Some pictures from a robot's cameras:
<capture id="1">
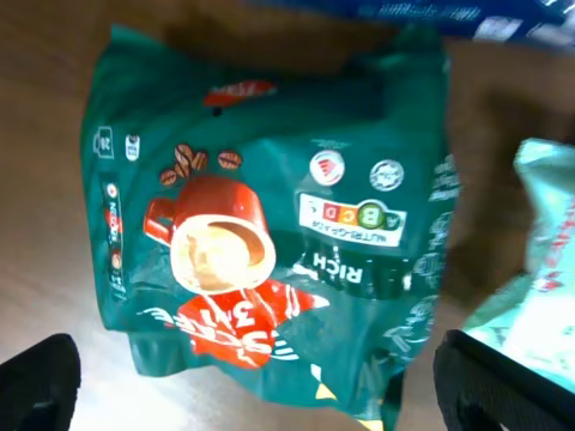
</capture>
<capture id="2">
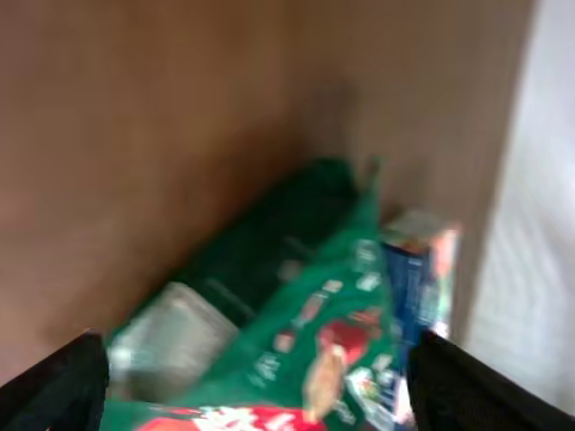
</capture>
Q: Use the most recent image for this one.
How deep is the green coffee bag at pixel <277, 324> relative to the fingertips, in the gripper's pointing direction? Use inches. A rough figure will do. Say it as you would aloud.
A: Three inches.
